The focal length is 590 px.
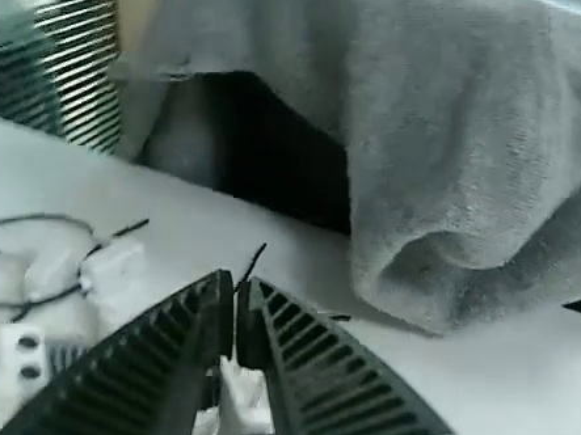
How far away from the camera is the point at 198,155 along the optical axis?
58.7 cm

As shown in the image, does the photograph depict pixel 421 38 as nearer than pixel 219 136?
Yes

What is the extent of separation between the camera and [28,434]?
3.24 inches

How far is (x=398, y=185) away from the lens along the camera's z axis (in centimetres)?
39.9

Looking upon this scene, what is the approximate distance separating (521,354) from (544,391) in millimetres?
31

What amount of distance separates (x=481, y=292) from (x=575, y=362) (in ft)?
0.262

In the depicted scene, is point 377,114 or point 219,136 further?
point 219,136

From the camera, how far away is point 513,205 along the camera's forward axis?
36.5cm

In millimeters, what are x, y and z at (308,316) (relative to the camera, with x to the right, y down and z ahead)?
(3, 19, 114)

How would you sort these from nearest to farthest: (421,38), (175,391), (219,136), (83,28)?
1. (175,391)
2. (421,38)
3. (219,136)
4. (83,28)

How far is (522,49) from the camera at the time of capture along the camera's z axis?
14.62 inches

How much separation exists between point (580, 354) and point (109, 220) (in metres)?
0.386

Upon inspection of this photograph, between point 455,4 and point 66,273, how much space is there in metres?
0.340

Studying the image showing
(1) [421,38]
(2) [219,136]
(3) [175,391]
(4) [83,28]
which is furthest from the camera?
(4) [83,28]

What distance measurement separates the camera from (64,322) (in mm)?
414

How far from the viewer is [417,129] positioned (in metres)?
0.396

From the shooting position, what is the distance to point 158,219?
1.731 feet

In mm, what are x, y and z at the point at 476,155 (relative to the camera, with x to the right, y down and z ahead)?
(113, -38, 371)

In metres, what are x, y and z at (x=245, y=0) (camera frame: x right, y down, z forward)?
(-0.036, -0.174, 0.469)

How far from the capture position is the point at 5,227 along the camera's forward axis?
49.6 centimetres

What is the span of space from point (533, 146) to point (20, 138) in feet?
1.643

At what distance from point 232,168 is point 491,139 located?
296 mm
